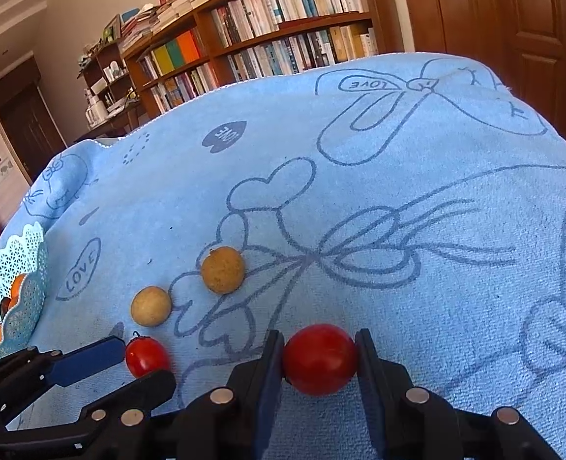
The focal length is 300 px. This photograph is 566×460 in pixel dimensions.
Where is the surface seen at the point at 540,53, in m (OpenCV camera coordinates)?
(0.890, -0.690, 0.655)

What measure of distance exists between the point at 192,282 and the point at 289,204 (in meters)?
0.087

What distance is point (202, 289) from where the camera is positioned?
7.42 inches

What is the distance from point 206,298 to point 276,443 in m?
0.099

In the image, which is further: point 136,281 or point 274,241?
point 136,281

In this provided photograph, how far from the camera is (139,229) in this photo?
273 mm

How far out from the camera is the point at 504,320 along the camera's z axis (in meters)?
0.108

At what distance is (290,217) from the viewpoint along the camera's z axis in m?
0.207

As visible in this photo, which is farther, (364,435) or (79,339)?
(79,339)

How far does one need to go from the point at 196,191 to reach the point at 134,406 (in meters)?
0.210

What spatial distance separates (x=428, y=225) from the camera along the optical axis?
0.165 meters

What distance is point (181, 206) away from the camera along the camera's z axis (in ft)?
0.895

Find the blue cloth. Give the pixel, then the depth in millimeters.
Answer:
[420, 231], 163 millimeters

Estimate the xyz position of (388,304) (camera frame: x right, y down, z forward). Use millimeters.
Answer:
(51, 36, 138)

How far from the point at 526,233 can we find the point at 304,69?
1229mm

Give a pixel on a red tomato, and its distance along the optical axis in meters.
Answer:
[319,358], 0.101 meters

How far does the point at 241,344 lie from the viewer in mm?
149

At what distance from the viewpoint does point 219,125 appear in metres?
0.401

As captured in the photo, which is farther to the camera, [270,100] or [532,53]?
[532,53]
